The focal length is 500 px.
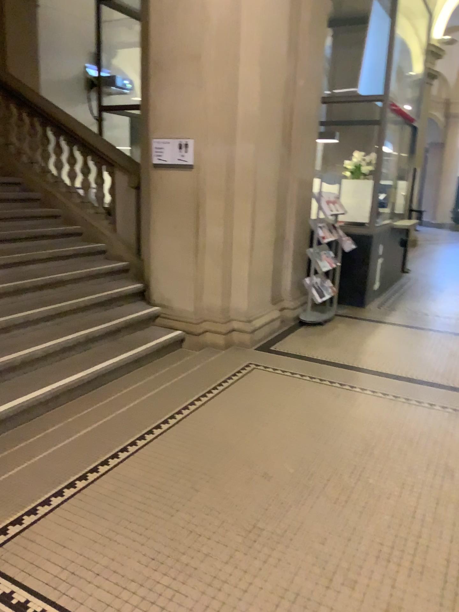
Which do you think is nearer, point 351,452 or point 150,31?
point 351,452

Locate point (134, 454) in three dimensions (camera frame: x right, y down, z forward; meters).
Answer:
(-0.52, 0.85, 2.77)

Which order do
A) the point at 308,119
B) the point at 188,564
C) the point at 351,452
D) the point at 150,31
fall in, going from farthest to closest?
the point at 308,119 → the point at 150,31 → the point at 351,452 → the point at 188,564

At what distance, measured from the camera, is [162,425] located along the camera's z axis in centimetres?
311

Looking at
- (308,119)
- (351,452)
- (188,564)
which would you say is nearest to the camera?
(188,564)

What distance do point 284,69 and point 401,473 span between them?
11.7 feet

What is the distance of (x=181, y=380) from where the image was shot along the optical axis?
383 cm

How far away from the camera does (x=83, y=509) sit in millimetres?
2289

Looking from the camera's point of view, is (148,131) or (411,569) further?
(148,131)

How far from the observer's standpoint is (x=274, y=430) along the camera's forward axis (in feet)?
10.3

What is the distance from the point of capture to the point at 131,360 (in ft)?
13.1

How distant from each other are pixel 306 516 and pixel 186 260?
8.84ft

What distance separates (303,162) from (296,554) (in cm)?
371

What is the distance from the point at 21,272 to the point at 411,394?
3.28m

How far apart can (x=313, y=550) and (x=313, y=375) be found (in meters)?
2.03

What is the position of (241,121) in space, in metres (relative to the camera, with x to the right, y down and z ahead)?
(0.11, -1.52, 4.31)

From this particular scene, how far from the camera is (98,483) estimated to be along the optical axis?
2.49 m

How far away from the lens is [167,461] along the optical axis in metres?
2.71

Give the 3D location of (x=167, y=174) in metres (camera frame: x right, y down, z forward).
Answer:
(-0.53, -1.09, 4.38)

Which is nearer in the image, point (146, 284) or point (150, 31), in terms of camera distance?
point (150, 31)

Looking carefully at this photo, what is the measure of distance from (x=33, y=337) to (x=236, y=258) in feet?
6.14

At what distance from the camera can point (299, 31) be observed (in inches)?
178

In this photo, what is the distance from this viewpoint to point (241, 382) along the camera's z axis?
12.7 ft
